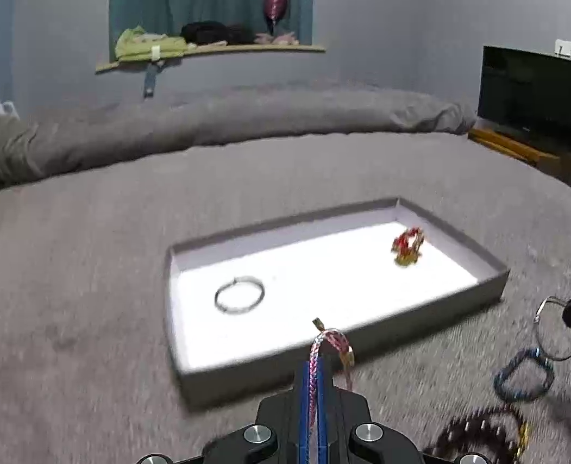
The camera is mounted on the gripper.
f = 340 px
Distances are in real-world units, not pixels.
### Length of the straight line joining point x=168, y=151 and point x=296, y=54? A rough figure will do.
1827 millimeters.

### Let me know whether point x=498, y=113 is farther from the camera than 2600 millimeters.
No.

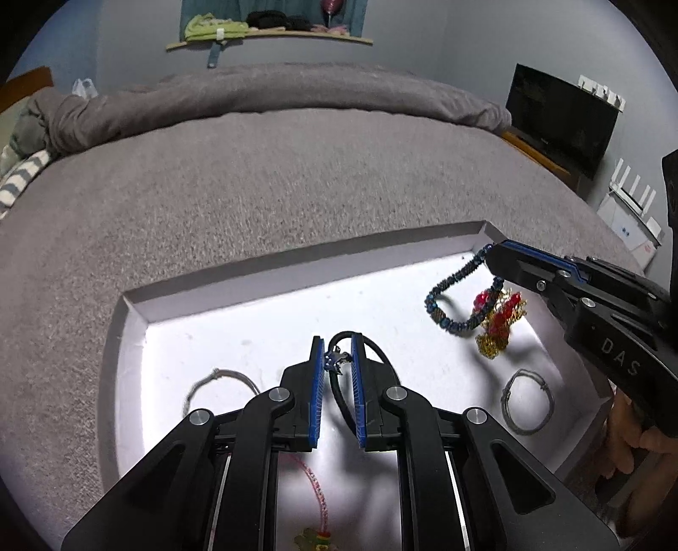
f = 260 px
### Length of the straight line joining point x=292, y=192 and point x=543, y=234? A rough figure will do.
339 millimeters.

### Let me know whether point x=323, y=130 is farther from the camera than 900 millimeters.
No.

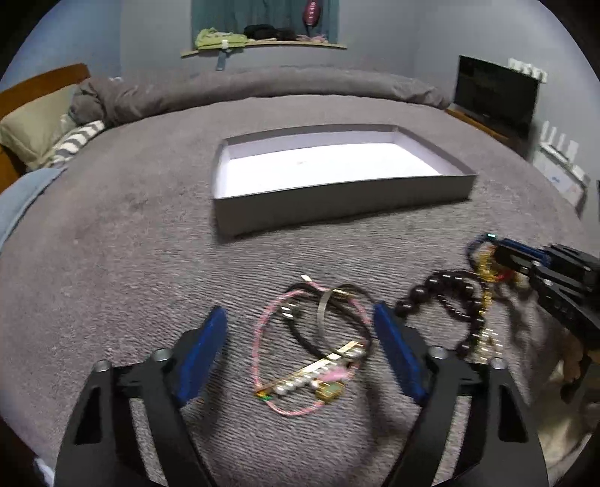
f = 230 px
### Length of the straight line joining point x=314, y=246 and point x=419, y=375? A rough figure will do.
123 millimeters.

### Let me know whether point x=225, y=343 is farther from the camera than 200 millimeters.
No.

